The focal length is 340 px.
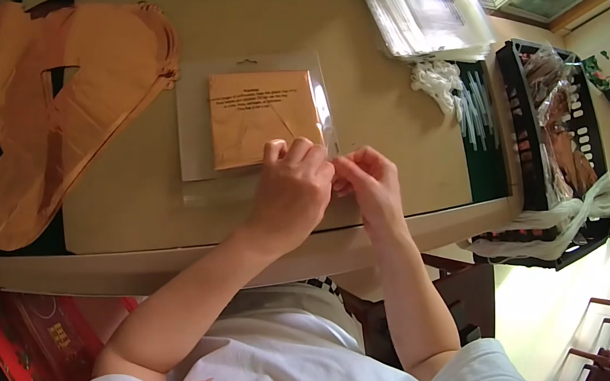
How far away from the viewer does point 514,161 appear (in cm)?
54.2

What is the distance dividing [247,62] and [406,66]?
245 mm

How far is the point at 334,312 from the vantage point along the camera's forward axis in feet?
1.736

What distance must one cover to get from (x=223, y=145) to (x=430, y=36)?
372 mm

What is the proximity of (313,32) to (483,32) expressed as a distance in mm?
332

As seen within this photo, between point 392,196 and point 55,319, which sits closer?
point 392,196

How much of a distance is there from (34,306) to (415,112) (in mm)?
772

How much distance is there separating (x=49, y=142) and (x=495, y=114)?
71.8cm

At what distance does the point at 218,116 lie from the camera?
404 mm

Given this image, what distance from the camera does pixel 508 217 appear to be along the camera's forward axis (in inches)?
21.53

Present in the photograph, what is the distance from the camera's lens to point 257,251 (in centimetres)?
32.7

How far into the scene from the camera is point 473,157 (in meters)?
0.521

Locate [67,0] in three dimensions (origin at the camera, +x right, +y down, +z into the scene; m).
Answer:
(-0.360, -0.292, 0.365)

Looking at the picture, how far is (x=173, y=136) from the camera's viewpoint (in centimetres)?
39.4

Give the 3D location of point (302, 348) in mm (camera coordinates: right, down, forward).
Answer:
(0, 180, 357)

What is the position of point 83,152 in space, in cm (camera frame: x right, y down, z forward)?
(-28.2, -4.5, 36.5)

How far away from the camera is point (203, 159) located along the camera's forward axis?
39.8 centimetres

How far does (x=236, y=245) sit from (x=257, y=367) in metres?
0.127

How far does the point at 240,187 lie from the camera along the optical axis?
0.401 meters

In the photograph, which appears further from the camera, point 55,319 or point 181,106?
point 55,319
